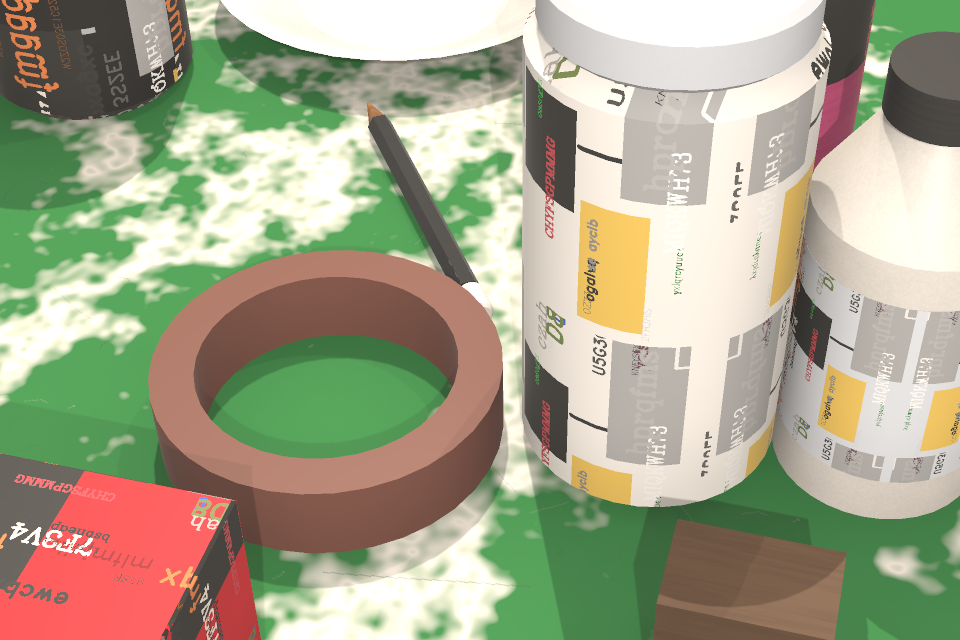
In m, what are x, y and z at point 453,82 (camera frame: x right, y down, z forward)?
(-0.010, -0.091, 0.603)

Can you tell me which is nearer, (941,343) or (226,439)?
(941,343)

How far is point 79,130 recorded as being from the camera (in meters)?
0.583

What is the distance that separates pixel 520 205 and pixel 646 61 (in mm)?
204

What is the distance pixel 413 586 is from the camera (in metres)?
0.422

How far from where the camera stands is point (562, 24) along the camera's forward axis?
13.88 inches

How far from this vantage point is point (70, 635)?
33.0 centimetres

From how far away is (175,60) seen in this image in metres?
0.591

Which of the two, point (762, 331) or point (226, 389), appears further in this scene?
point (226, 389)

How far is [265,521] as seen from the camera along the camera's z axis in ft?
1.395

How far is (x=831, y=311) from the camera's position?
1.317 ft

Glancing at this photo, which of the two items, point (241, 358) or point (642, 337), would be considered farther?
point (241, 358)

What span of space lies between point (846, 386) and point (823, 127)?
0.254 feet

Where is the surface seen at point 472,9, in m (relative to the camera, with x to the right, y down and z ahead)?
(-0.003, -0.125, 0.635)

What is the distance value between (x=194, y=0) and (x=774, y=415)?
0.331m

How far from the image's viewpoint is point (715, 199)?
363mm

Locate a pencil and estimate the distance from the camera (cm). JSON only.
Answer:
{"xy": [424, 206], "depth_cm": 53.2}

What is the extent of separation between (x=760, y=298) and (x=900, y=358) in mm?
39
